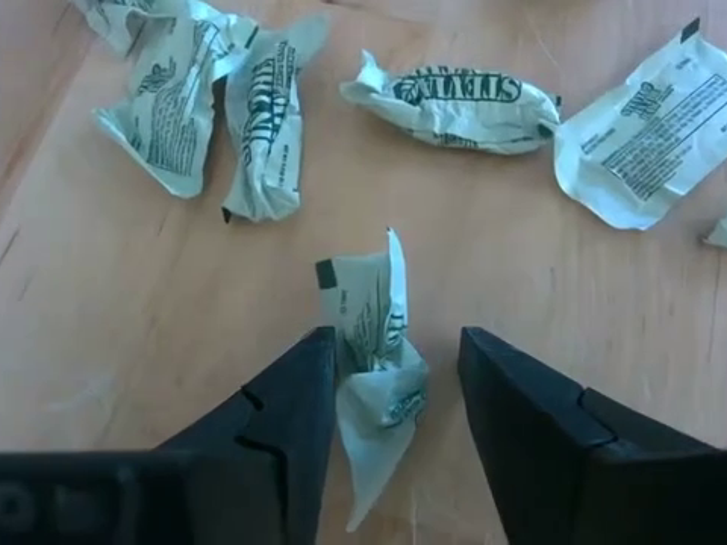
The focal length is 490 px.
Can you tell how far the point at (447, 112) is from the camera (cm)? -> Roughly 11.7 cm.
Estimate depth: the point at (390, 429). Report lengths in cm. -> Roughly 9.9 cm.
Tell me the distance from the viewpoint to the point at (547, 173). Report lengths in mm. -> Roughly 122 mm.
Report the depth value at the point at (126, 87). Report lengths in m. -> Roughly 0.129 m.
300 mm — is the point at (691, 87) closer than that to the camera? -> Yes.
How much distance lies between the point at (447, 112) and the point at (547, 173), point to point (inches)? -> Roughly 1.2 in.
